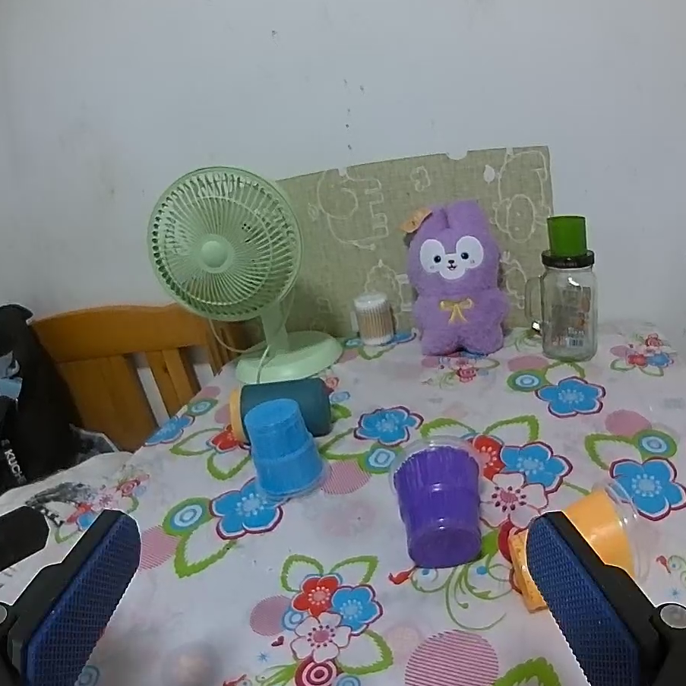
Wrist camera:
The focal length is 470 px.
- The blue cup at pixel (287, 459) is bigger than the purple plush toy in real life: false or true?
1: true 2: false
- 2
- If the blue cup at pixel (287, 459) and the purple plush toy got mixed up and traded places, where would the blue cup at pixel (287, 459) sit relative to the purple plush toy afterward, right or left?
1: left 2: right
- 2
- If this image were a map with north pointing up, which of the purple plush toy or the purple cup at pixel (439, 477) would lie further north?
1: the purple plush toy 2: the purple cup
- 1
- If the camera photo were rotated 180 degrees, which side of the purple cup at pixel (439, 477) would the blue cup at pixel (287, 459) appear on: right or left?
1: left 2: right
- 2
- Which should you avoid if you want the smaller object, the purple plush toy or the purple cup at pixel (439, 477)?
1: the purple cup 2: the purple plush toy
- 2
- Suppose a lens blur is added that grows stronger with distance from the camera. Which of the purple plush toy or the purple cup at pixel (439, 477) would be less blurred?
1: the purple plush toy 2: the purple cup
- 2
